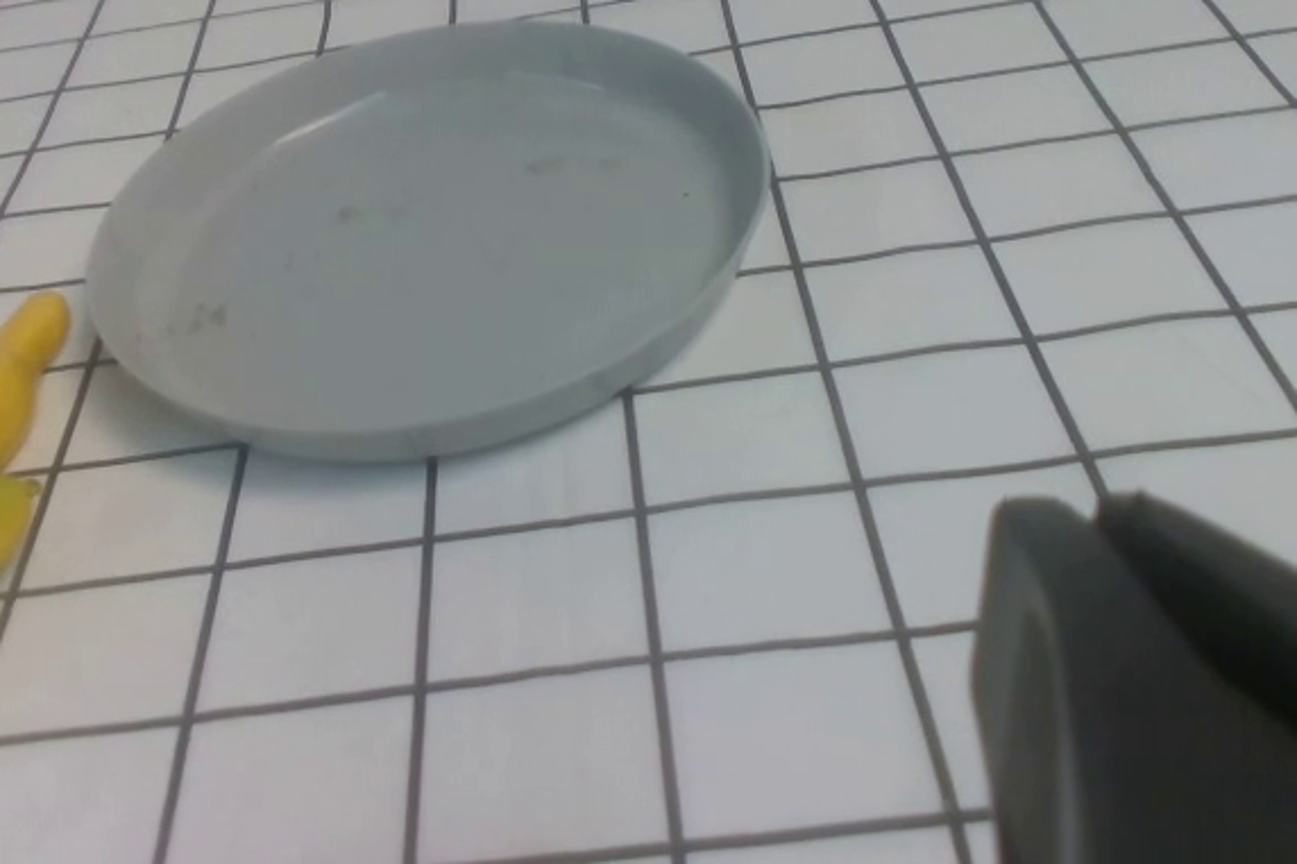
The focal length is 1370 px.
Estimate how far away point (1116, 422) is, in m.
0.31
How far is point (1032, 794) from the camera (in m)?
0.07
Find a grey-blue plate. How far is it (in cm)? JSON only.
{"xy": [436, 241], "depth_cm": 39.6}
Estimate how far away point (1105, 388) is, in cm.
31.9
